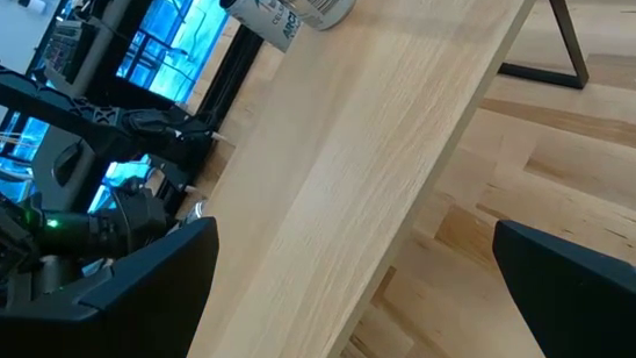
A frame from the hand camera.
> Please determine how far apart pixel 224,47 and pixel 319,148 are. Answer in millimetres. A rough figure will do. Tell me briefly.
596 mm
> Which sits in front relative to the camera, pixel 319,148 or pixel 490,217? Tell me briefly.
That would be pixel 319,148.
> How far away does pixel 323,252 sit from the point where this was shot (millimetres)? A rough figure will do. Tell me briefly.
It's roughly 253 mm from the lens.
> Tell me the distance between the camera and pixel 362,169. Answer in millimetres. A rough figure will do. Tell me briefly.
Roughly 250 mm.
> distance camera pixel 200,285
Answer in millimetres. A rough figure will do. Tell me briefly.
I'd estimate 95 mm.
> How far is it from pixel 192,227 over to pixel 490,217 (millimetres)? A rough figure will do. Tell me briefly.
About 297 mm apart.
> distance camera pixel 192,227
Answer in millimetres. A rough figure will do. Tell me briefly.
Looks like 97 mm.
> Tell me the distance between the camera and pixel 224,47. Answer in millimetres. A rough figure will do. Tell me briefly.
Around 786 mm.
